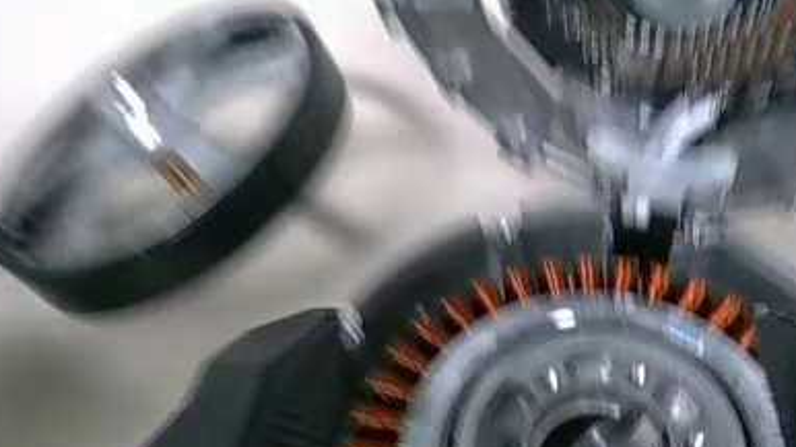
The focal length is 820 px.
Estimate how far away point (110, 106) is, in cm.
18.3
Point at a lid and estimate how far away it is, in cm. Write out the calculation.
Pixel: (190, 136)
Endpoints: (15, 259), (327, 51)
Apparent size = sqrt((327 - 15)^2 + (259 - 51)^2) = 375 px
Real size ≈ 7.6 cm
Distance = focal length * real size / apparent size = 820 * 7.6 / 375 = 16.6 cm
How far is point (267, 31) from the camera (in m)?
0.187
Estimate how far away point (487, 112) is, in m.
0.142
